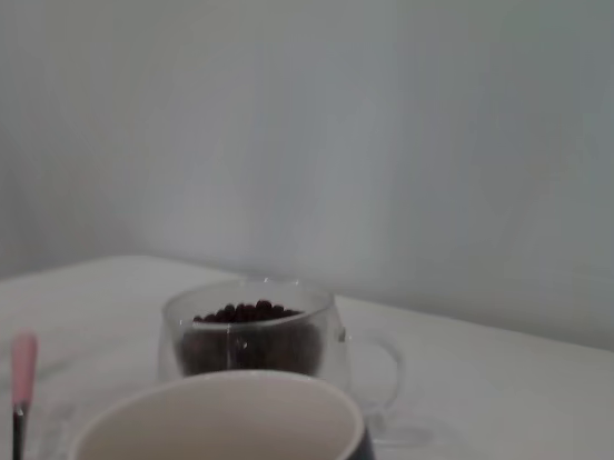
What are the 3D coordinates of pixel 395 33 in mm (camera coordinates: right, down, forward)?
(73, -163, 560)

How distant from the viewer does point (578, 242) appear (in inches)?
19.94

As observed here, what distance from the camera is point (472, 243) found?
1.843 ft

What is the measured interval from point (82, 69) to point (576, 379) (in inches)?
25.97

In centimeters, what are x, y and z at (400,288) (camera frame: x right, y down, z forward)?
(8.7, 5.4, 61.8)

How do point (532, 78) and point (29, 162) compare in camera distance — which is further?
point (29, 162)

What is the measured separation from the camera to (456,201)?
0.562m

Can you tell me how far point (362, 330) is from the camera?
57.5 centimetres

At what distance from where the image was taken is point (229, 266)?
2.473 ft

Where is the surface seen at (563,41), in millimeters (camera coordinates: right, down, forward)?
(183, -134, 479)

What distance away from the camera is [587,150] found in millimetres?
487

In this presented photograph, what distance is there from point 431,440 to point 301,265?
1.015 feet

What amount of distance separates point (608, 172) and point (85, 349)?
1.441 ft

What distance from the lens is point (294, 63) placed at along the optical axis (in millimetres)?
632

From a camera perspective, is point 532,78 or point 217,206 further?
point 217,206

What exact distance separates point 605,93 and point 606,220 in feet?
0.300

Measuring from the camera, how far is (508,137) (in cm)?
52.0

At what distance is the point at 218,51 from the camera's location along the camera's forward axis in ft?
2.258

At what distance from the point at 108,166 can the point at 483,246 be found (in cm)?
49.7

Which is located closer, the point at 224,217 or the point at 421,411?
the point at 421,411

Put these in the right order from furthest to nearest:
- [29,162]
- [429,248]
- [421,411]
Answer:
[29,162] > [429,248] > [421,411]

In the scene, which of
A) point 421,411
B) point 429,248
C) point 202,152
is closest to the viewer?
point 421,411

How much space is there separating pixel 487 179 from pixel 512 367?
5.91 inches
